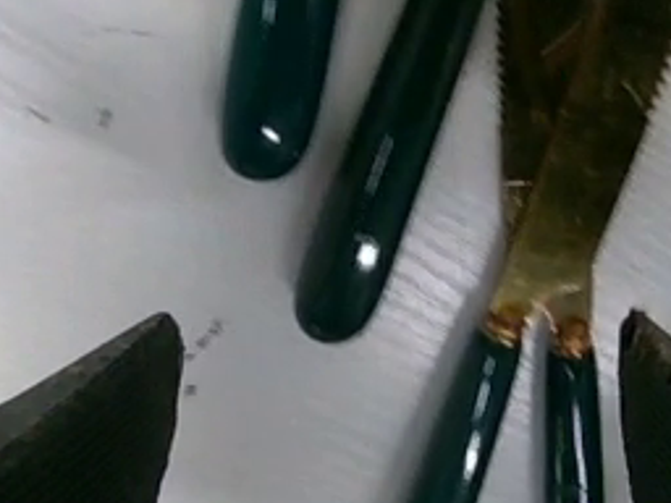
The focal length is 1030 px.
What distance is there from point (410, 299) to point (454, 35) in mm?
53

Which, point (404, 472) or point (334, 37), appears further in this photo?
point (404, 472)

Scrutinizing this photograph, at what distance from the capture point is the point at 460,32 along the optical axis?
6.13 inches

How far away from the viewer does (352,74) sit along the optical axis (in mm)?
166

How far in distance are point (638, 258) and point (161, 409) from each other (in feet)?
0.303

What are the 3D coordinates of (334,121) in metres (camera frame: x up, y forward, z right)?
(0.021, 0.170, 0.000)

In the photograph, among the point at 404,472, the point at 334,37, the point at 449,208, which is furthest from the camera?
the point at 404,472

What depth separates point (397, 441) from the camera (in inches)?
8.02

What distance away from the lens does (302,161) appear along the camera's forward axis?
173 millimetres

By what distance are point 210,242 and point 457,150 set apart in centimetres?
4.5

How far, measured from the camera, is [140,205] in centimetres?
17.6

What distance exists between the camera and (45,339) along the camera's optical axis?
18.8 cm

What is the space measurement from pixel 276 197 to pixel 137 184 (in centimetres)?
2.3

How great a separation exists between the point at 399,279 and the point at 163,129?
0.049 m

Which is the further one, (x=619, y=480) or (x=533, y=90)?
(x=619, y=480)

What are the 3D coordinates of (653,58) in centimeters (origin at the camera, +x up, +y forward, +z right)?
(3.2, 16.5, 5.3)

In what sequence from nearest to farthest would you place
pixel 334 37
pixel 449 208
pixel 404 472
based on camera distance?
pixel 334 37 < pixel 449 208 < pixel 404 472

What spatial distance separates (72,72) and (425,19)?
0.183 ft

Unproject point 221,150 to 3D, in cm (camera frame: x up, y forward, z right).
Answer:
(1.7, 17.2, -1.8)

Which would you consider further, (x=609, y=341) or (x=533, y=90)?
(x=609, y=341)

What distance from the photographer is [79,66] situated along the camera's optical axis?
0.537ft

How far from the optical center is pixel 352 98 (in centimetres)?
16.8

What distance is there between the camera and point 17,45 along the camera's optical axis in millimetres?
162
